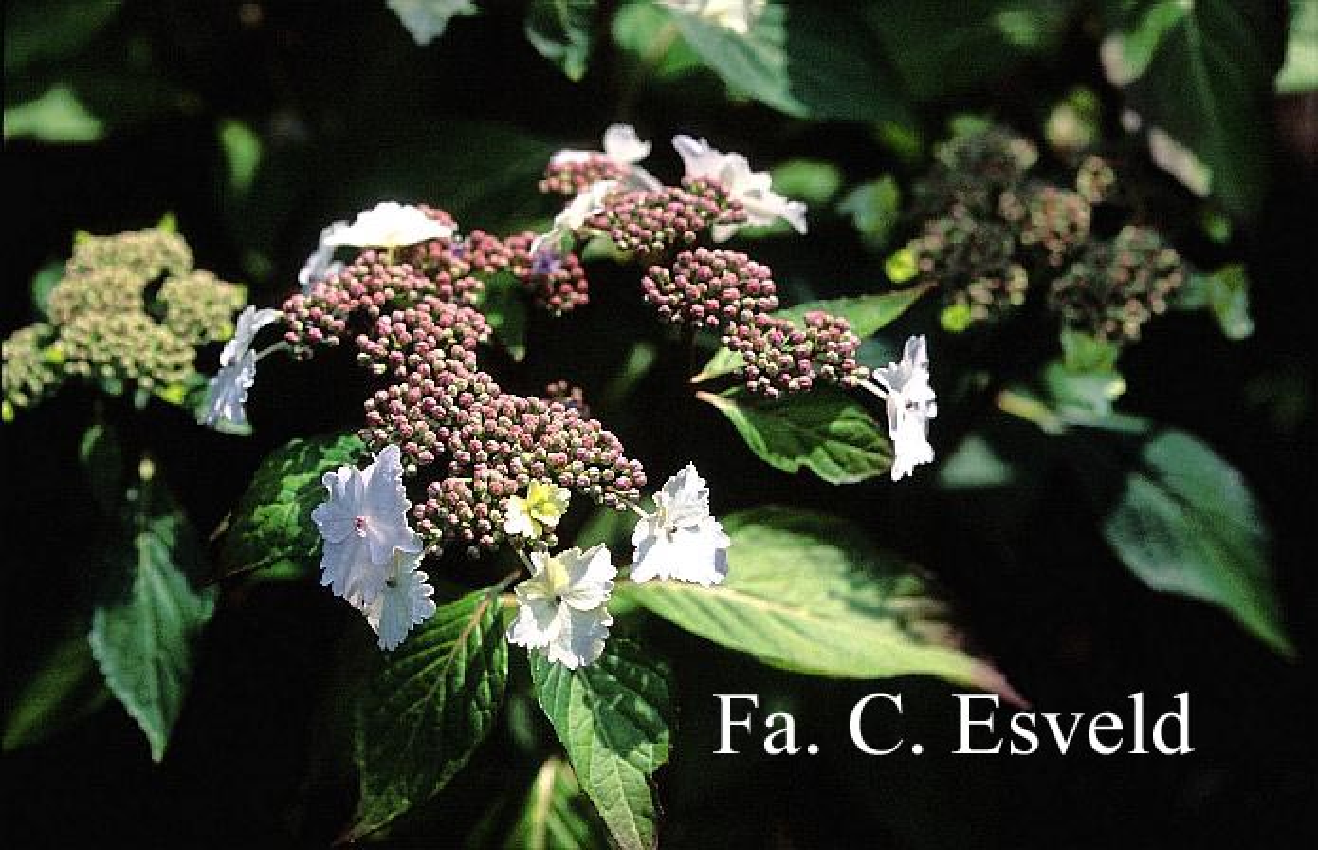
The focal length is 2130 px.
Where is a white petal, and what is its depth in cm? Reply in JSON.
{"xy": [389, 228], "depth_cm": 38.0}
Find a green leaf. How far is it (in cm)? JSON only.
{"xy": [822, 606], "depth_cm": 40.1}
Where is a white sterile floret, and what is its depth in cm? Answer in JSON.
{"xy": [365, 526], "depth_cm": 33.8}
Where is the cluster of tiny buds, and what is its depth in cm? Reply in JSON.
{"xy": [753, 321], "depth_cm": 37.1}
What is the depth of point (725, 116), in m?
0.482
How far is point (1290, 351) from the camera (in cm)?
51.4
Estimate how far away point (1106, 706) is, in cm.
46.4
